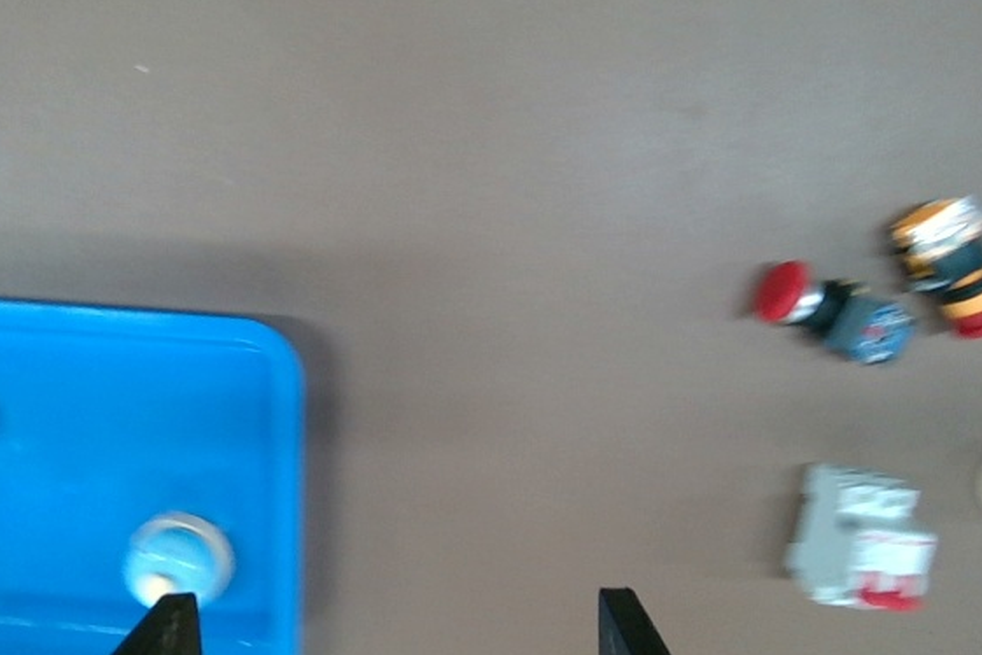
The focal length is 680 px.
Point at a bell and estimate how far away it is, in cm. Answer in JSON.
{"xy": [177, 559], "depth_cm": 43.0}
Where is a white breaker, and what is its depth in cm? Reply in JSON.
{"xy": [860, 538], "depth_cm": 37.5}
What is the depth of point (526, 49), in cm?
38.6
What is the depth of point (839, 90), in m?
0.38
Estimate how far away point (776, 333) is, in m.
0.41
